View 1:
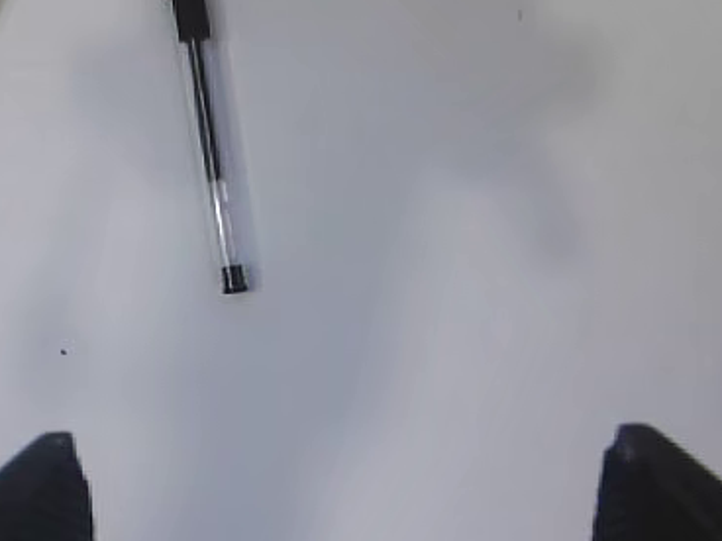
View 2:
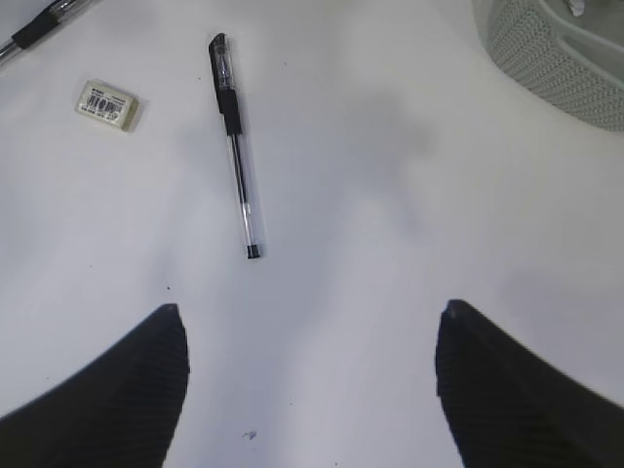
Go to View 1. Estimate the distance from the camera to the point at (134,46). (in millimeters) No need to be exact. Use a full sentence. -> The camera is separated from the point at (134,46) by 316 mm.
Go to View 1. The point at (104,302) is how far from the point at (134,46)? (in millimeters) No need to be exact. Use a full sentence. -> The distance from the point at (134,46) to the point at (104,302) is 85 mm.
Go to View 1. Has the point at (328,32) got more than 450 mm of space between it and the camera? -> no
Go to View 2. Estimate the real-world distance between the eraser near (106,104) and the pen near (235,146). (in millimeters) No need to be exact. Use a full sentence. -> In the real scene, the eraser near (106,104) and the pen near (235,146) are separated by 87 mm, point to point.
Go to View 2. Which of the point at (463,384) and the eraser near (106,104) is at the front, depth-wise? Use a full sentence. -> Comparing how far the point at (463,384) and the eraser near (106,104) are from the camera, the nearer is the point at (463,384).
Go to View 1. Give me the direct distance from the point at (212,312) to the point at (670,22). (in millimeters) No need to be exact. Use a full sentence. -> distance from the point at (212,312) to the point at (670,22) is roughly 179 mm
